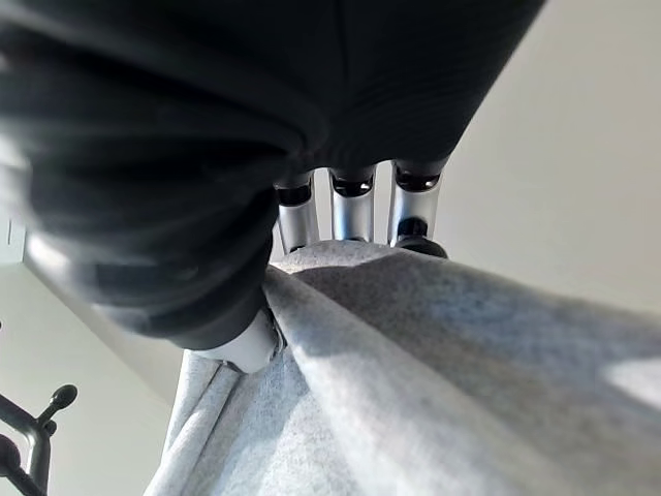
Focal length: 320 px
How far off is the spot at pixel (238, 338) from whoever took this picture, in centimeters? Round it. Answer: It's 9 centimeters away.
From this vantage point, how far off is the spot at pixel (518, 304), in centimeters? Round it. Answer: I'd say 10 centimeters.
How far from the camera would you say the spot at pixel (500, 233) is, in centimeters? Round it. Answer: 54 centimeters, roughly.
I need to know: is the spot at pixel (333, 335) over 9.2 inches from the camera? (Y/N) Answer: N
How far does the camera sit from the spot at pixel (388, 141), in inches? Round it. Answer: The camera is 3 inches from the spot at pixel (388, 141).
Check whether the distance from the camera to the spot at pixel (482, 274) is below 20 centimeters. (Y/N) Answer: Y
